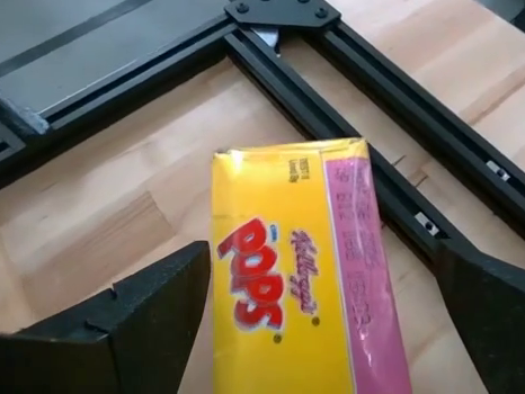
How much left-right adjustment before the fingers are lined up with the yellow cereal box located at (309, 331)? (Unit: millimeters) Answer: Best guess: 7 millimetres left.
